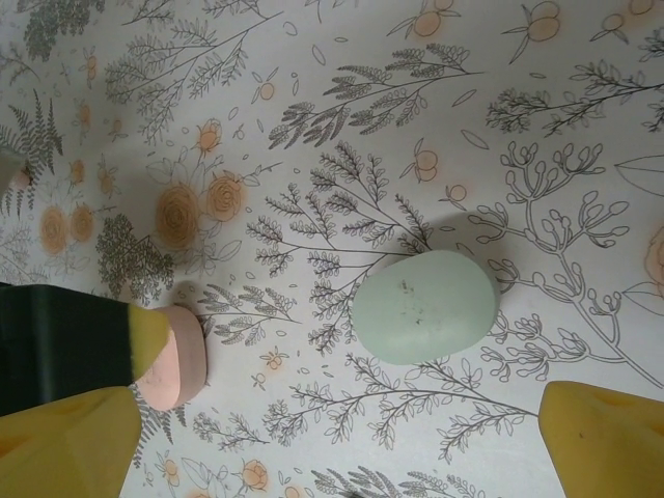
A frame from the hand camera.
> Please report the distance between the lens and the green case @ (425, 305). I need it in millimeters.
Roughly 154 millimeters from the viewpoint.
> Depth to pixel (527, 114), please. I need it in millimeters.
Depth: 160 millimeters.
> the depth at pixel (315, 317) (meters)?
Pixel (315, 317) sits about 0.209 meters away.
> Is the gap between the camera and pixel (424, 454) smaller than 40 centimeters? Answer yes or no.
yes
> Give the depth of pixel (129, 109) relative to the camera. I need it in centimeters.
That's 27.7 centimeters.
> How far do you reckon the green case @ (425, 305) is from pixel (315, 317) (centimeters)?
Approximately 7.2 centimeters.
